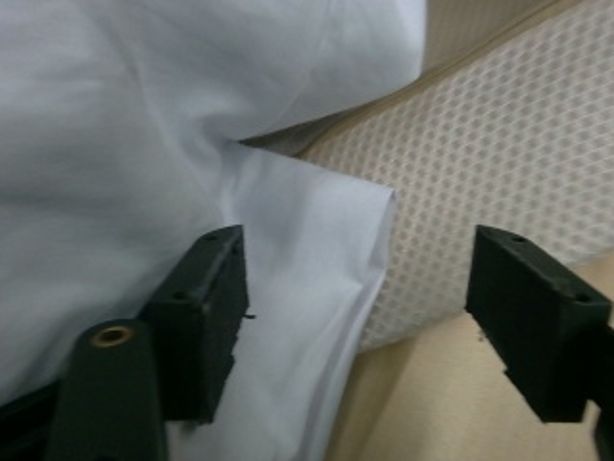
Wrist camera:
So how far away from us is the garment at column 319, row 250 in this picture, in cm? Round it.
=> 14 cm
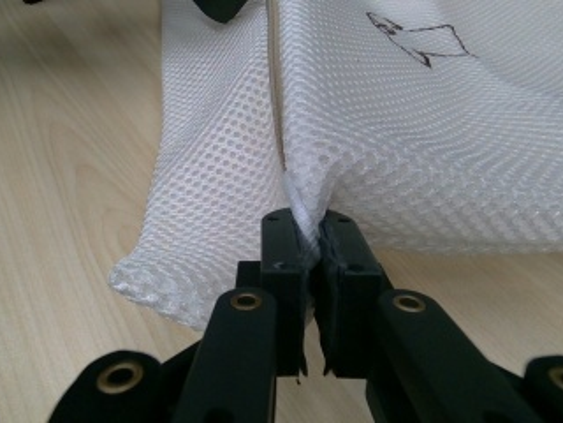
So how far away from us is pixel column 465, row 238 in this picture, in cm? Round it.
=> 10 cm
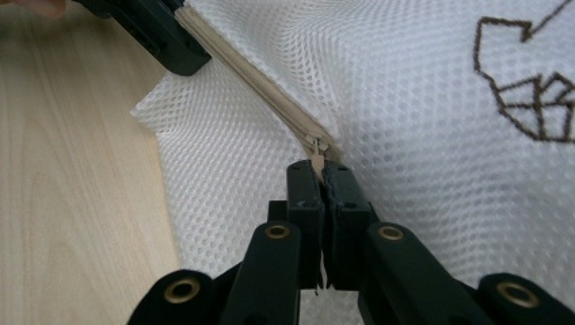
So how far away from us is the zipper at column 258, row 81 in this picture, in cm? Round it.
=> 11 cm
